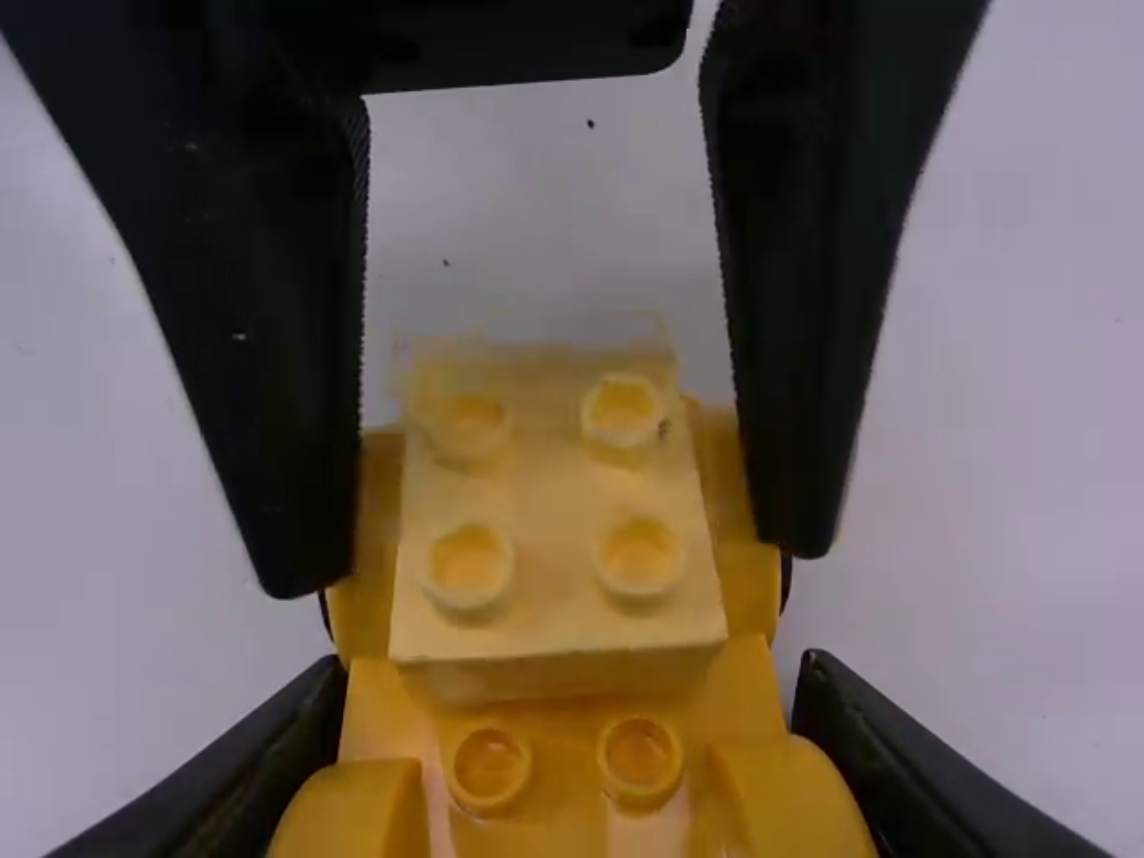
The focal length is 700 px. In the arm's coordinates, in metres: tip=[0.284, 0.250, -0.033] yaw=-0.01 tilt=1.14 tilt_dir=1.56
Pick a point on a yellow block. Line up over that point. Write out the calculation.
Yellow block: pixel (610, 599)
Spot straight below the gripper: (579, 694)
Offset right in the picture: about 0.004 m
Offset up in the picture: about 0.000 m
Picture right, in the arm's axes = (cos(yaw), sin(yaw)) = (cos(-0.01), sin(-0.01)) = (1.000, -0.010)
Picture up, in the arm's axes = (-sin(yaw), cos(yaw)) = (0.010, 1.000)
Move = offset right * picture right + offset up * picture up = 0.004 * (1.000, -0.010) + 0.000 * (0.010, 1.000) = (0.004, 0.000) m
Goal = tip + move = (0.284, 0.250) + (0.004, 0.000) = (0.288, 0.250) m
Length of the move = sqrt(0.004^2 + 0.000^2) = 0.004 m
Lined up before the move (within 0.02 m)? 0.004 < 0.02, so yes
